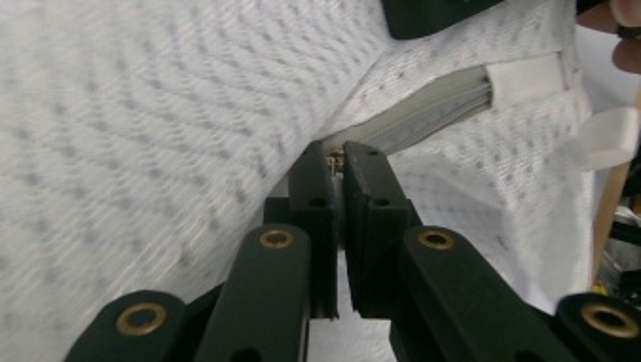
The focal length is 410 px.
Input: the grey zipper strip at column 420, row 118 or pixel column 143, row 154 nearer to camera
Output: Pixel column 143, row 154
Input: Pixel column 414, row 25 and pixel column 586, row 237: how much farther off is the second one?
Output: 39 mm
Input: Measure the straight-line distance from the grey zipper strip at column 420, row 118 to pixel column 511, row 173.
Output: 46 mm
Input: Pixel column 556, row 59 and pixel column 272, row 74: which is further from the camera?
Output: Pixel column 556, row 59
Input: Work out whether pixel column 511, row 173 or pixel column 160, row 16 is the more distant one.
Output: Pixel column 511, row 173
